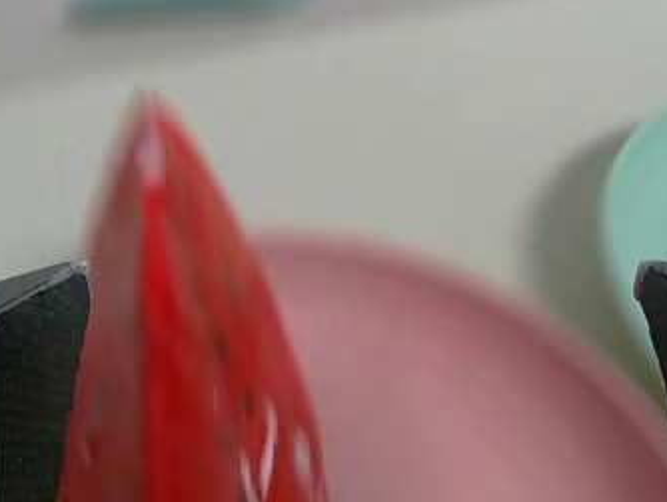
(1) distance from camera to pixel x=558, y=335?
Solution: 219 mm
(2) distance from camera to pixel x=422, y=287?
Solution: 236 mm
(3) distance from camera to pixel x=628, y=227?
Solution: 257 mm
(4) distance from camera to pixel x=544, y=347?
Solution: 218 mm
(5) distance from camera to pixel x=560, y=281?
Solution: 248 mm
